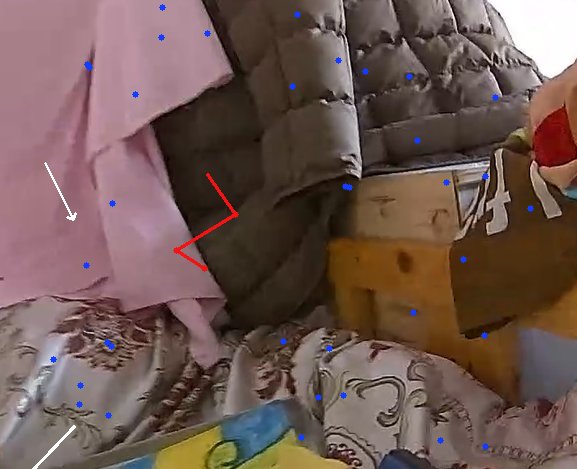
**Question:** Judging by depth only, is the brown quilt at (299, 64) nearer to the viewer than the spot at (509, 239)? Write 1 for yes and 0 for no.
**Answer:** 0

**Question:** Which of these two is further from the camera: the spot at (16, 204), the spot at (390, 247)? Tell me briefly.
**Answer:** I'd go with the spot at (16, 204).

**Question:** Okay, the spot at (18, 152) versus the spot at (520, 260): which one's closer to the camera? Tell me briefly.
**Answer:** The spot at (520, 260) is in front.

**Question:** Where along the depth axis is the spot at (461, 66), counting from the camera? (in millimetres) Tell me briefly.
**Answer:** Around 809 mm.

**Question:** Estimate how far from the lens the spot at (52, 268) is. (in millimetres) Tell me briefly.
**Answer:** 966 mm.

